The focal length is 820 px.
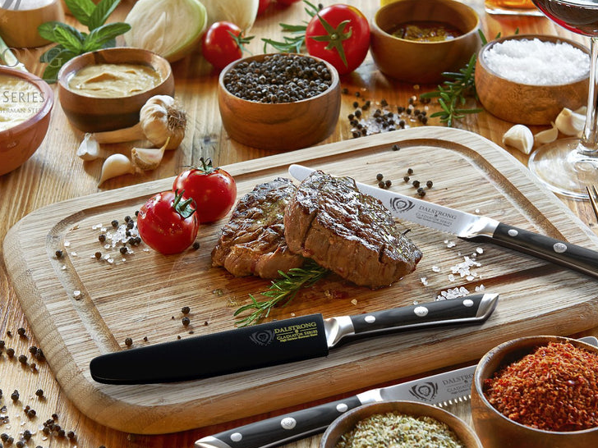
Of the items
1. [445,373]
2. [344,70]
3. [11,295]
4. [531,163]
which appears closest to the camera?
[445,373]

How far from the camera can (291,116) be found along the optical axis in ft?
7.30

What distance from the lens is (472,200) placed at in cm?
204

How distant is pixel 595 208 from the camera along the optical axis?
1.94m

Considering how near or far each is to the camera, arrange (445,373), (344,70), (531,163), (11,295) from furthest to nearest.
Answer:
(344,70), (531,163), (11,295), (445,373)

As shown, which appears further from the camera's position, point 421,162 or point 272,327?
point 421,162

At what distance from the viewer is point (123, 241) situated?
1.95 metres

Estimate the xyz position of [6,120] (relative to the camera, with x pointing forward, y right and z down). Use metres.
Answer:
(2.18, -0.78, -0.28)

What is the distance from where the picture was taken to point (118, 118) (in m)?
2.34

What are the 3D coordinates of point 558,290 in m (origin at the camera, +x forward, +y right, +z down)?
(1.73, 0.55, 0.14)

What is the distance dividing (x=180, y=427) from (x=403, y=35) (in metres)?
1.56

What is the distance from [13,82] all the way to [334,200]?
1.06m

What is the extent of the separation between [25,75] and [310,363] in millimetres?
1242

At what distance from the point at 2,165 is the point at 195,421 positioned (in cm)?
106

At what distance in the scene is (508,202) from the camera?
202 cm

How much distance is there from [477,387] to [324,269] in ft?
1.72

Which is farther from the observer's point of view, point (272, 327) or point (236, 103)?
point (236, 103)

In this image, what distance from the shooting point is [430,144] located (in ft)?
7.40

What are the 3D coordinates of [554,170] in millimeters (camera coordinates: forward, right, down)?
(2164, 680, -143)

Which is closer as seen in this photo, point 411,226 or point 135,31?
point 411,226

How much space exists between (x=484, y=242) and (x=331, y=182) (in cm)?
38

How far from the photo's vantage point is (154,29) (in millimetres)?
2652

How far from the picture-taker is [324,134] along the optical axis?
234cm
